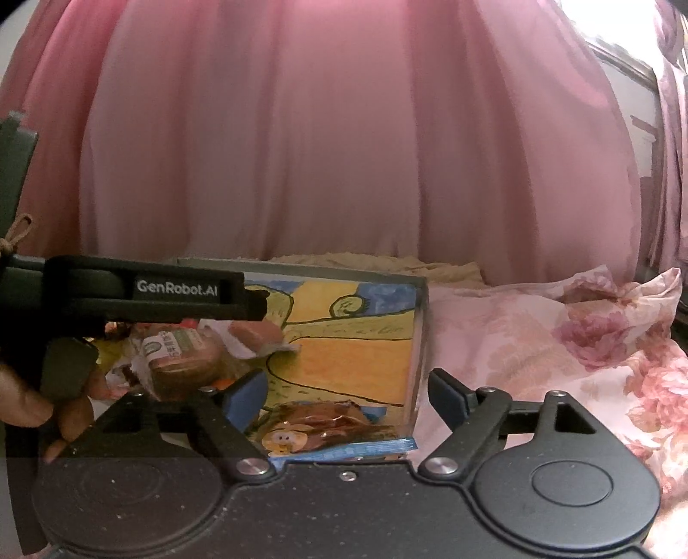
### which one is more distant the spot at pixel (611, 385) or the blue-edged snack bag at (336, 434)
The spot at pixel (611, 385).

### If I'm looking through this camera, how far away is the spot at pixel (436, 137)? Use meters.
~0.408 m.

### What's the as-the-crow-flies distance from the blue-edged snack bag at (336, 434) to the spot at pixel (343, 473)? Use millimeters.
~91 mm.

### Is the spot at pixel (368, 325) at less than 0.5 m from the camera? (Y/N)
Y.

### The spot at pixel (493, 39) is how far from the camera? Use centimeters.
~24.0 cm.

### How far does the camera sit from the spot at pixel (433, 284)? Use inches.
~17.7 in.

